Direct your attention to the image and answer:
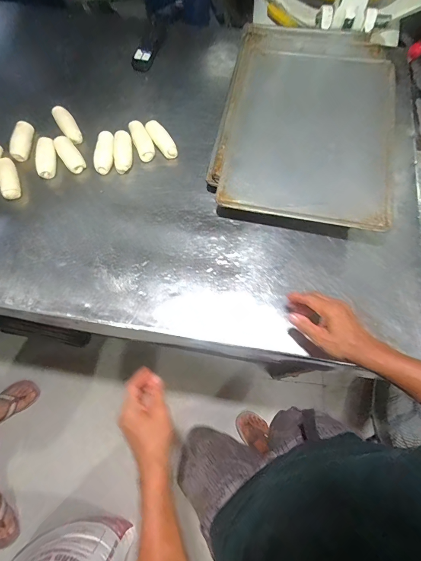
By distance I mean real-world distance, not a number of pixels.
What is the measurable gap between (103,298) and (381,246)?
0.55m

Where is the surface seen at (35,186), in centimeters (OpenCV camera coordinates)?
(-37.5, -20.1, 65.3)

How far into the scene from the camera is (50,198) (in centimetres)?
65.2

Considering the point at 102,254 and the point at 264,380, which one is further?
the point at 264,380

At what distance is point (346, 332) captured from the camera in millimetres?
458

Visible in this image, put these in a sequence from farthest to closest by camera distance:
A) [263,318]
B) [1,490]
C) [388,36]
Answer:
[1,490]
[388,36]
[263,318]

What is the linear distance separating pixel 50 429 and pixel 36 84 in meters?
1.18

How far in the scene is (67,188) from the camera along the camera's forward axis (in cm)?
65.4

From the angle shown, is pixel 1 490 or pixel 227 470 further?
pixel 1 490

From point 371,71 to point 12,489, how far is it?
1.69 meters

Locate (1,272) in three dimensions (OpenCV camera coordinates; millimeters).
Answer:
(-404, -15, 590)

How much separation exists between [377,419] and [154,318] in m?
0.96

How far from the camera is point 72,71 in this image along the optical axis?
77.6 cm

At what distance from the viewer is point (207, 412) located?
1.21m

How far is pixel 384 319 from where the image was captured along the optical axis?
0.56m

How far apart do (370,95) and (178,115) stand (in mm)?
425

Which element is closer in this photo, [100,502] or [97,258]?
[97,258]

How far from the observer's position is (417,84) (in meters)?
1.67

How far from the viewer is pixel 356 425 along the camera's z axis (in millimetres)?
1109

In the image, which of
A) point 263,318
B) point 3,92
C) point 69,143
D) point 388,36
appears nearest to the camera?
point 263,318

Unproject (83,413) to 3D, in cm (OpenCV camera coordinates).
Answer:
(-51.2, 53.7, 123.2)

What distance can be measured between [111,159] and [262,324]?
1.523 feet

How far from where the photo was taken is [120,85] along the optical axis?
29.69 inches
